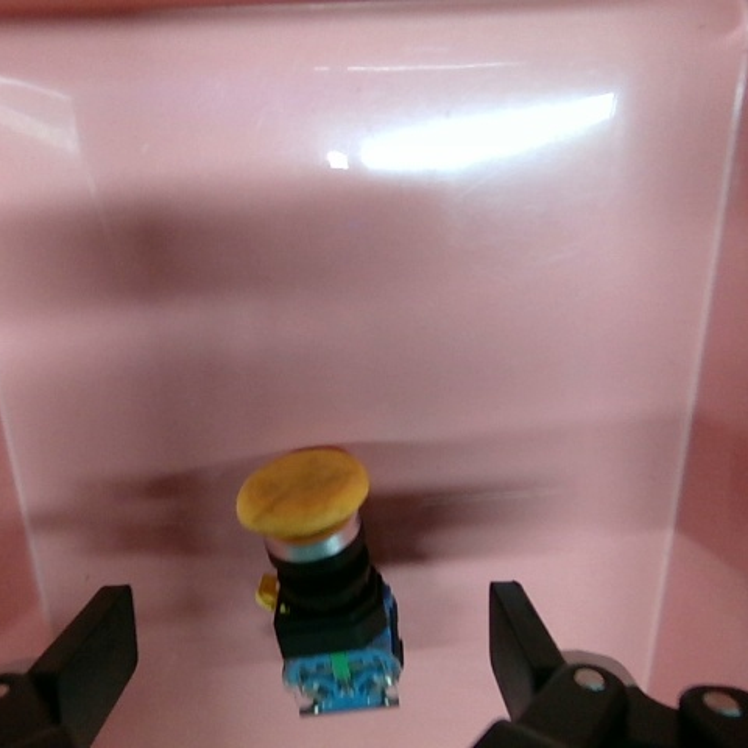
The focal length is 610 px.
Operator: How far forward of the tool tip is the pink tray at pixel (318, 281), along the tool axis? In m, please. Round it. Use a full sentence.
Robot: Only counting the approach direction, the pink tray at pixel (318, 281) is forward of the fingertip plane by 0.03 metres.
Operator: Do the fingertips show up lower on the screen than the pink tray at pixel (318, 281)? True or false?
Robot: True.
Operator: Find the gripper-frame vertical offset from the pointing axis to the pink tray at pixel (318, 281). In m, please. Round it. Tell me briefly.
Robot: Shift 0.09 metres up.
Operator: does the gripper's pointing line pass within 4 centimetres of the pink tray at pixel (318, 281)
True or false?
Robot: false
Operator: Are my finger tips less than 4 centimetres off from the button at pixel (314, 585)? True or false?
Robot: true
